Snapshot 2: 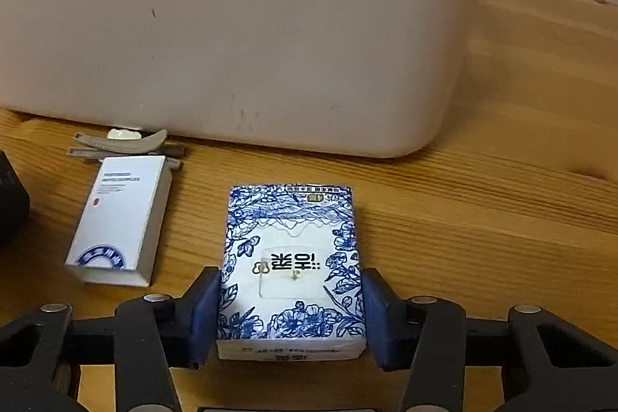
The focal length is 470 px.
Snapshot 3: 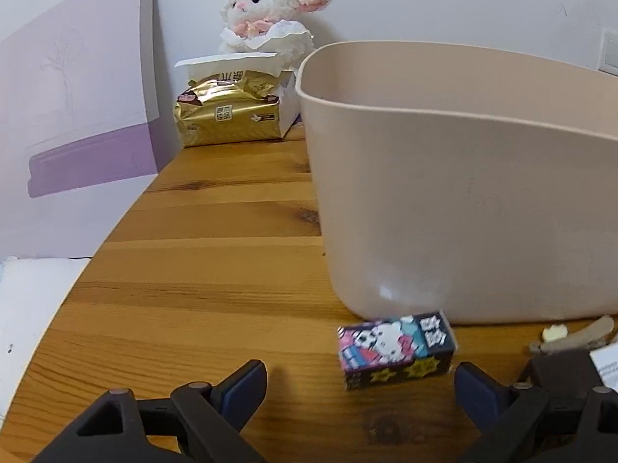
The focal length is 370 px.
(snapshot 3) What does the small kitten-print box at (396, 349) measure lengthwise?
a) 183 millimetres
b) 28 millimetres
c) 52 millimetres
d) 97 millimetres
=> c
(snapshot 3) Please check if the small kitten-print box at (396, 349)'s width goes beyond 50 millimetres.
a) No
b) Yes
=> a
